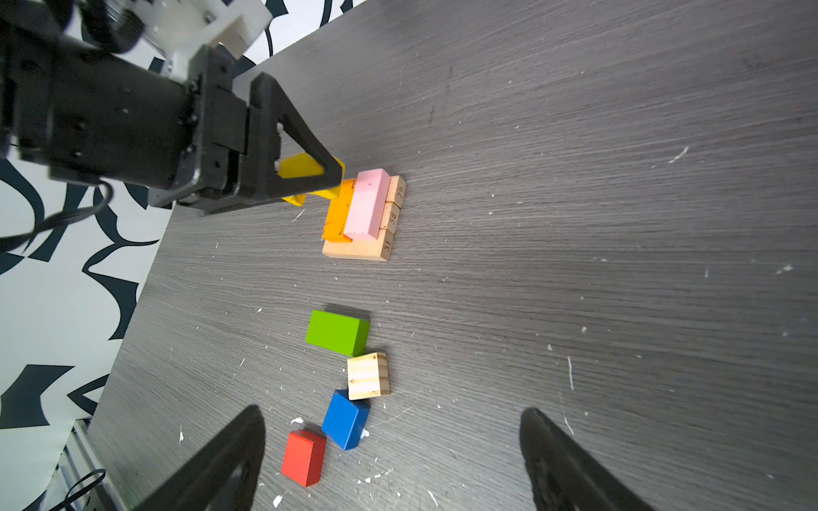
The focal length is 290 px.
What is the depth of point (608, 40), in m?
0.213
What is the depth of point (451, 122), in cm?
27.1
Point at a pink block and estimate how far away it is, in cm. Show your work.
Position in the image: (364, 215)
Opposite edges: (359, 239), (374, 169)
Apparent span = sqrt((374 - 359)^2 + (239 - 169)^2) = 72 px
Actual span ≈ 6.3 cm
Depth = focal length * actual span / apparent span = 290 * 6.3 / 72 = 25.4 cm
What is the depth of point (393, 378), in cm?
22.4
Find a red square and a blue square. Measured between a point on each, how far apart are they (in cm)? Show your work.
Red square: pixel (302, 465), depth ≈ 22.8 cm
Blue square: pixel (345, 419), depth ≈ 21.9 cm
Offset across the image ≈ 5.2 cm
Depth offset = 22.8 - 21.9 = 0.9 cm
Straight-line distance = sqrt(offset across the image^2 + depth offset^2) = sqrt(5.2^2 + 0.9^2) = 5.3 cm
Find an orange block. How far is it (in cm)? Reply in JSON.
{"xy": [339, 205], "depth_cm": 27.8}
